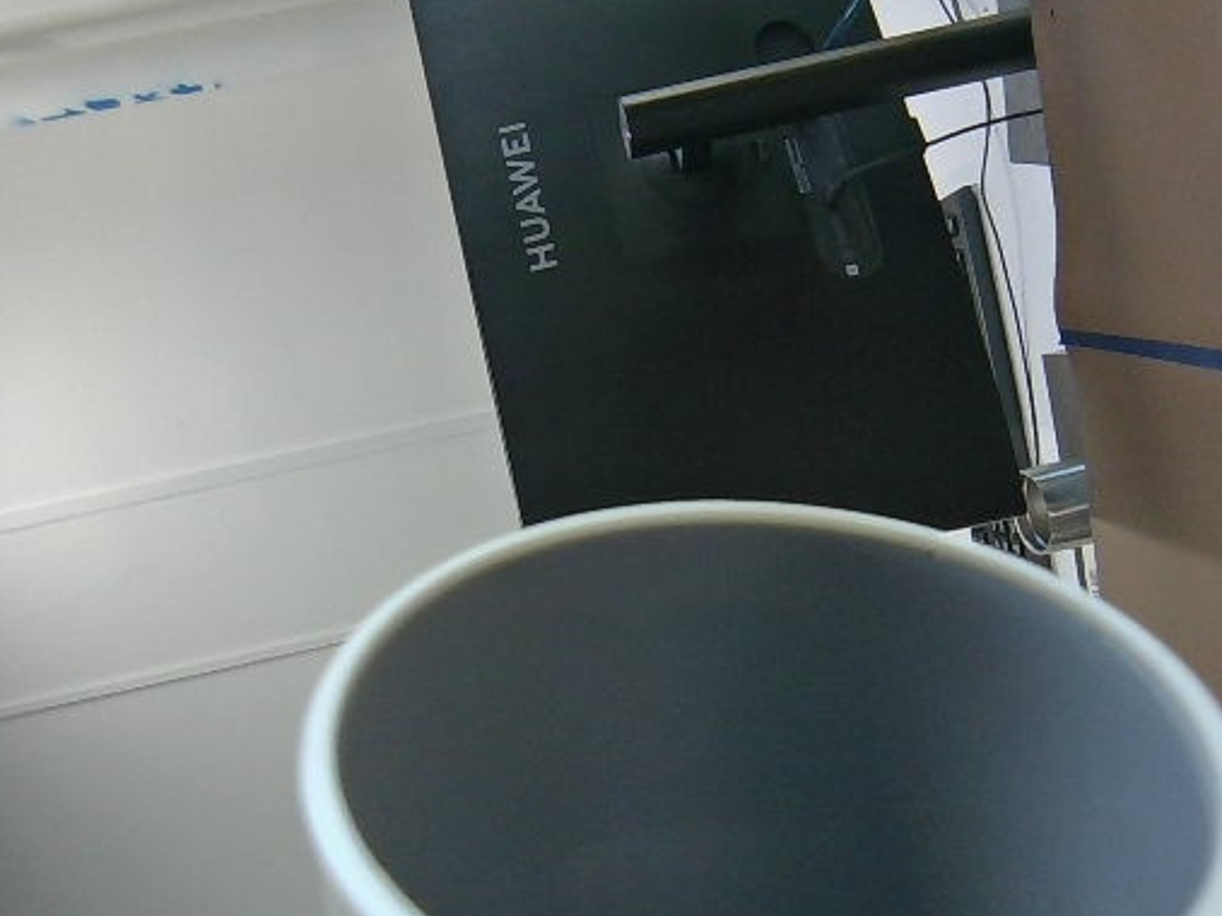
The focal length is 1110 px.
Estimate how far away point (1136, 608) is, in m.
0.66
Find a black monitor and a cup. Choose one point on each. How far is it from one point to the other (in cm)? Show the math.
Black monitor: pixel (700, 338), depth ≈ 70.5 cm
Cup: pixel (673, 772), depth ≈ 14.9 cm
Gap across the image ≈ 12.8 cm
Depth gap = 70.5 − 14.9 = 55.6 cm
Straight-line distance = √(gap across the image² + depth gap²) = √(12.8² + 55.6²) = 57.1 cm
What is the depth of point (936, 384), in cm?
71.2
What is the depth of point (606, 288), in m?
0.71
